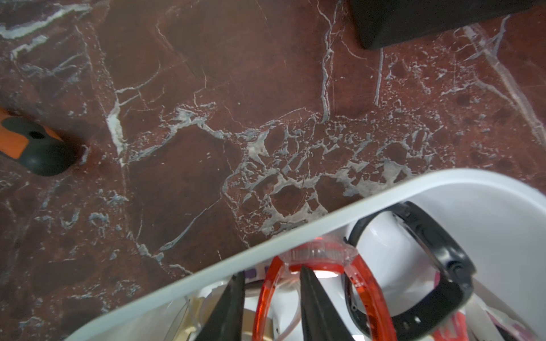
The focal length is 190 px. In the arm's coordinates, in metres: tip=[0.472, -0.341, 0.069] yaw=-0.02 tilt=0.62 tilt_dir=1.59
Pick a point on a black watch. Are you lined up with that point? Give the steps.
Black watch: at (418, 321)
Where the gripper would land, going straight down: (273, 264)
Gap right in the image: about 0.088 m
Gap up in the image: about -0.032 m
Image right, in the arm's axes = (cos(yaw), sin(yaw)) = (cos(-0.02), sin(-0.02)) = (1.000, -0.020)
Image up, in the arm's axes = (-sin(yaw), cos(yaw)) = (0.020, 1.000)
Move = gap right * image right + gap up * image up = 0.088 * (1.000, -0.020) + (-0.032) * (0.020, 1.000) = (0.087, -0.034) m
Target = tip + move = (0.472, -0.341) + (0.087, -0.034) = (0.559, -0.375) m
Distance to move = sqrt(0.087^2 + (-0.034)^2) = 0.093 m
Lined up (within 0.02 m)? 0.093 >= 0.02, so no
